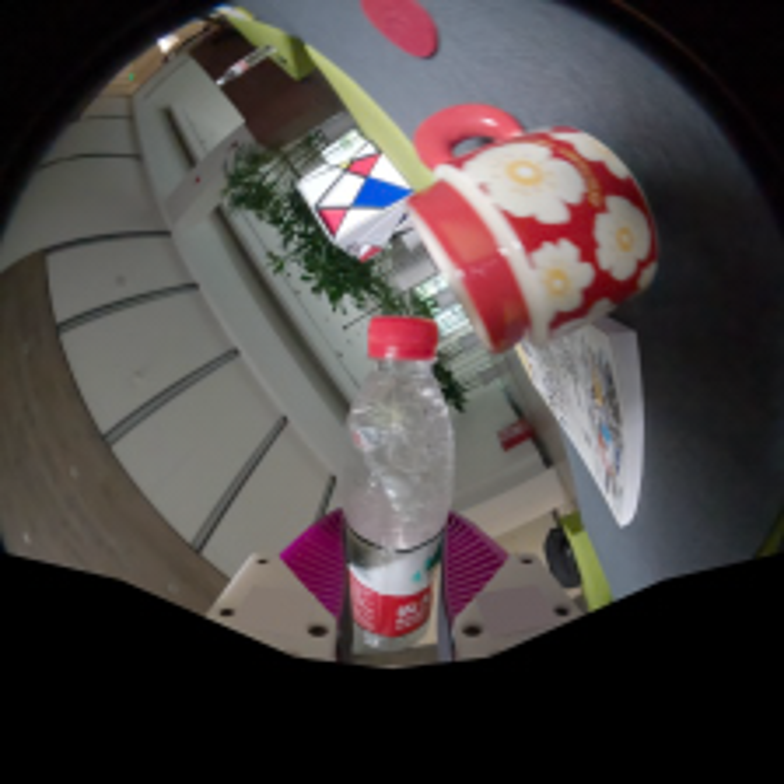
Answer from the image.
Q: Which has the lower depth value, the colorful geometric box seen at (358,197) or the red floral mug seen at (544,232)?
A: the red floral mug
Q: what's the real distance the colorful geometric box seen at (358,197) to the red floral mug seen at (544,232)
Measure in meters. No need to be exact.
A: approximately 0.63m
